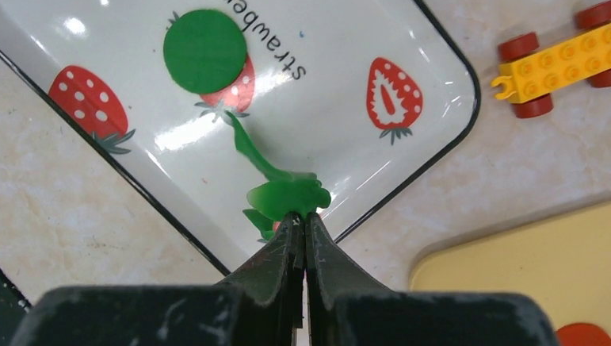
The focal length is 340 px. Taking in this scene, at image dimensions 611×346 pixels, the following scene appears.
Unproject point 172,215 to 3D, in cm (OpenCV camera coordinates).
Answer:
(-11.3, 3.6, 29.3)

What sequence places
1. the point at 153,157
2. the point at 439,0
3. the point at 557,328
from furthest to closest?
the point at 557,328, the point at 153,157, the point at 439,0

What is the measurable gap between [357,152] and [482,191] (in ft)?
0.382

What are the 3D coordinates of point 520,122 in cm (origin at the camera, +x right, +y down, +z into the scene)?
(18.0, -4.2, 28.1)

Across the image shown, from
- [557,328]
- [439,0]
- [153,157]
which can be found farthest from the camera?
[557,328]

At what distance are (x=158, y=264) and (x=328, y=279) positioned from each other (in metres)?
0.284

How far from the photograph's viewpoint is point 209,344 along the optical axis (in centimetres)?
3.1

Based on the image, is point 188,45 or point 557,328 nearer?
point 188,45

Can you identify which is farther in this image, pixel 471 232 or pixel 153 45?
pixel 471 232

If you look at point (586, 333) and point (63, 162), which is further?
point (586, 333)

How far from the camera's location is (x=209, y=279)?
1.046ft

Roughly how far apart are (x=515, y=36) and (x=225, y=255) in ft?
0.993

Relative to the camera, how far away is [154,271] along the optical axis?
0.318 m

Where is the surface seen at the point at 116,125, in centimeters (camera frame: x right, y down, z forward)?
(-15.6, -3.9, 28.5)

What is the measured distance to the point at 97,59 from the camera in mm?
274

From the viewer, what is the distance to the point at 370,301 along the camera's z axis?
0.033m

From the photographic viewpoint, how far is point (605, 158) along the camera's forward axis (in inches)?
11.28

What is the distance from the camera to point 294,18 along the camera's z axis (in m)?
0.265

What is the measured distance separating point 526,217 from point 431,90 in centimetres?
14.5

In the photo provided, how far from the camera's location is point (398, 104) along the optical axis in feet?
0.907

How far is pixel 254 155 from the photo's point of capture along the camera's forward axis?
279 mm

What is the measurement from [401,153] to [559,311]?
221 mm

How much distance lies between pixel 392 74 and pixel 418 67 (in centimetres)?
2.1
